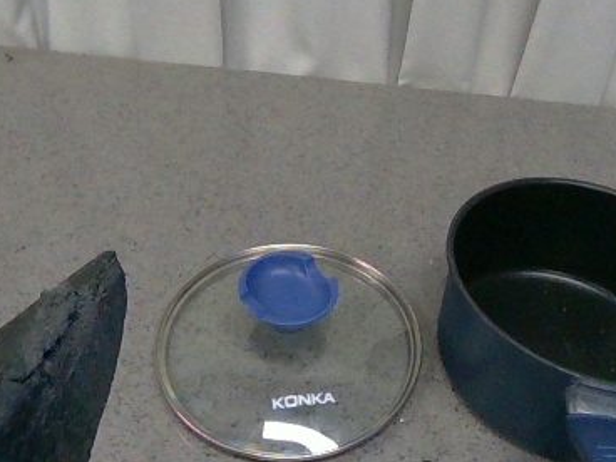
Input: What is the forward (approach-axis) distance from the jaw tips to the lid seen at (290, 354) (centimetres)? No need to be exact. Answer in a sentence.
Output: The gripper's remaining advance to be level with the lid seen at (290, 354) is 22 cm.
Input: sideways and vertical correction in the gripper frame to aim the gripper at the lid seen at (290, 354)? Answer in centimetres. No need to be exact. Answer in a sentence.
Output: The sideways and vertical offset from the gripper's axis to the lid seen at (290, 354) is 4 cm left and 25 cm down.
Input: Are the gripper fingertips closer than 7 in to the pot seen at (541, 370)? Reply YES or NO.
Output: NO
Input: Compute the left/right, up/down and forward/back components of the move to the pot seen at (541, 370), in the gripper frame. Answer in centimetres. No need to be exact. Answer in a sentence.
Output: In the gripper's own frame, the offset from the fingertips to the pot seen at (541, 370) is 9 cm right, 19 cm down and 15 cm forward.
